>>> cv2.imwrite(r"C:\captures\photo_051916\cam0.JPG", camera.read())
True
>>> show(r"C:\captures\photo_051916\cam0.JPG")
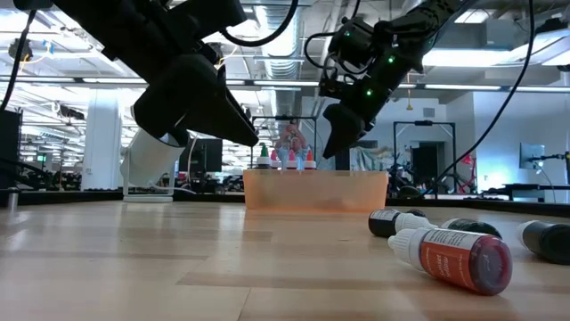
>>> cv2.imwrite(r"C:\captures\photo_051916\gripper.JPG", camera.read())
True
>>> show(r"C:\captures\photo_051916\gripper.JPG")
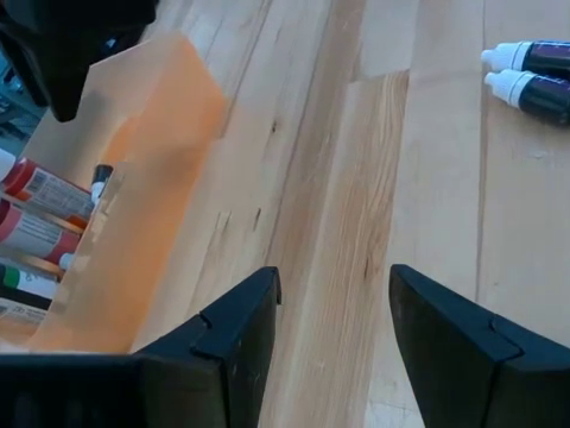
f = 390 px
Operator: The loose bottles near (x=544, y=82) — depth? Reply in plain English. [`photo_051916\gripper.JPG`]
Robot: I'd estimate 17.5 cm.
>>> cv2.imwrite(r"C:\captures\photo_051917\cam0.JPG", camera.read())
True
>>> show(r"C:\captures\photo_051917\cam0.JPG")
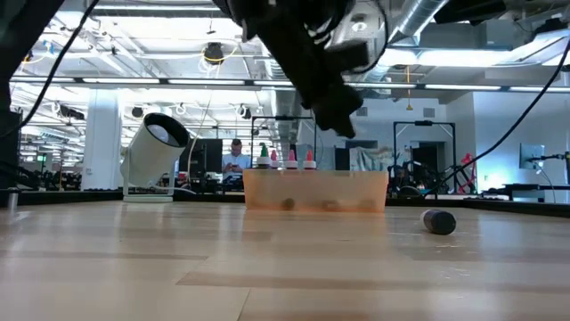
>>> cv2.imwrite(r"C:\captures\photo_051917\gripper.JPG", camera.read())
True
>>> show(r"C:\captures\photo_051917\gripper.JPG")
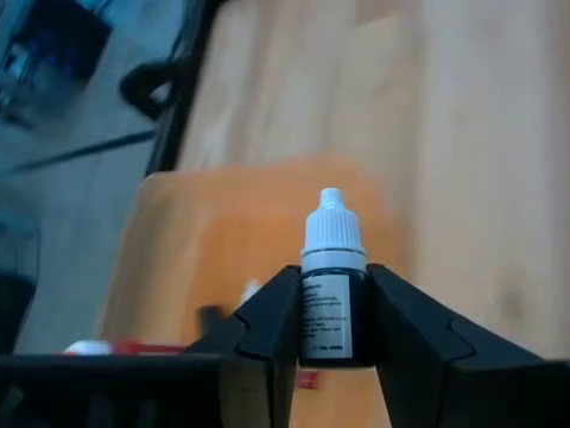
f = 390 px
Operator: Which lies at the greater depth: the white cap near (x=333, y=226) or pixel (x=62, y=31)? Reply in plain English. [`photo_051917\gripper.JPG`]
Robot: Looks like pixel (x=62, y=31).
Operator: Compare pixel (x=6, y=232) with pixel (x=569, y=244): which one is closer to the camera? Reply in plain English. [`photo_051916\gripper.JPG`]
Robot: Pixel (x=569, y=244) is closer.
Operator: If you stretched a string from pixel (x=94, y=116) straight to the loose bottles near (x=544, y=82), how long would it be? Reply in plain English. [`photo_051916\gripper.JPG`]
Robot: It's about 42.1 cm.
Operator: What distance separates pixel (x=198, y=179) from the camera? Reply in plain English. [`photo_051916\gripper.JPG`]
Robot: That's 31.9 cm.
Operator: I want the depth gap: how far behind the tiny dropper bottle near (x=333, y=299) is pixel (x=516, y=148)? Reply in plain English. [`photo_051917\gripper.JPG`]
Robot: It's 11.5 cm deeper.
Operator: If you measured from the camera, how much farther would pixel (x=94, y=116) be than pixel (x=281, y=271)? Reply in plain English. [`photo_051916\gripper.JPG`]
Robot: Depth difference is 20.0 cm.
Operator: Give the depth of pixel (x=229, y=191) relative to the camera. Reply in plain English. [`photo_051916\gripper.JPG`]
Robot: Around 29.0 cm.
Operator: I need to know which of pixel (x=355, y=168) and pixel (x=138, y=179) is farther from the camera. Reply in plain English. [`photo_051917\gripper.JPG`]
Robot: That would be pixel (x=138, y=179).
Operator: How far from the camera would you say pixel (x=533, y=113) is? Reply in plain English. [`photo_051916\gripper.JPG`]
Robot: Estimated at 18.1 cm.
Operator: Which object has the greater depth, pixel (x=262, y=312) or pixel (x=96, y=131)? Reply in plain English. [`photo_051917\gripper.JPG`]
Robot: Pixel (x=96, y=131), I'd say.
